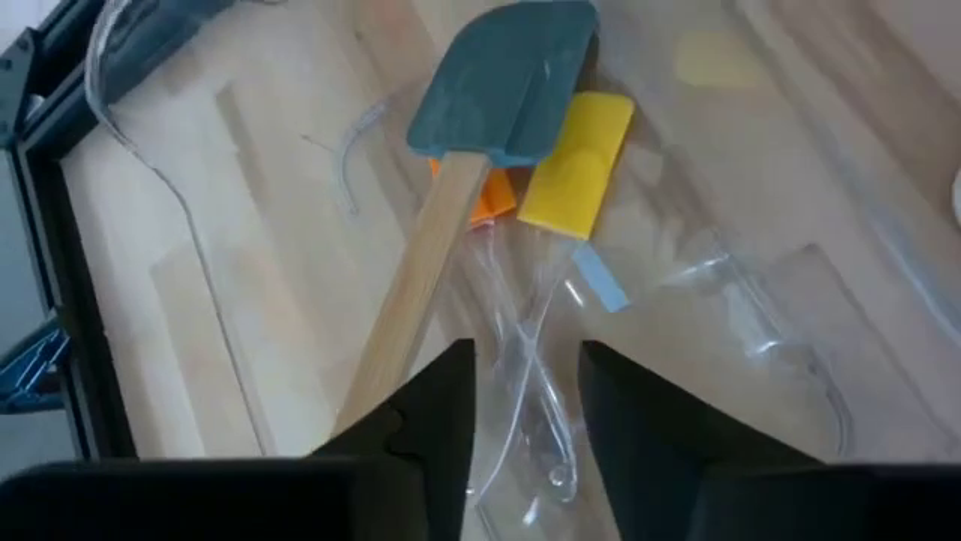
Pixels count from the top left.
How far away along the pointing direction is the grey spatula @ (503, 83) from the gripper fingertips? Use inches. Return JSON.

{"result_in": 4.1}

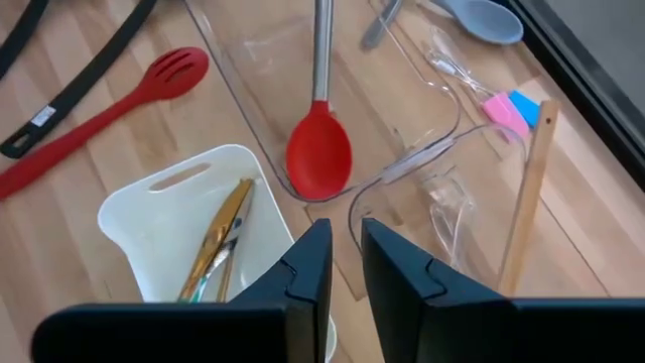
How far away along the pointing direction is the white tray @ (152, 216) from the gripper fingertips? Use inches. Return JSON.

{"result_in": 7.5}

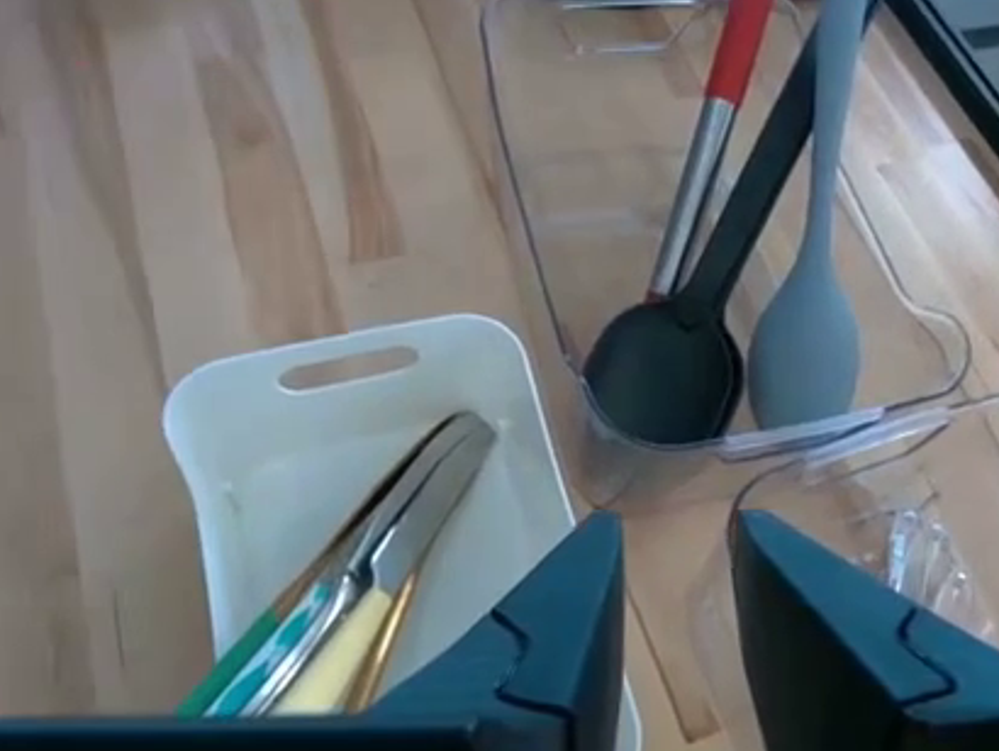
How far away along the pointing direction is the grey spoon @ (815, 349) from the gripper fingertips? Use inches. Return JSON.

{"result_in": 11.2}

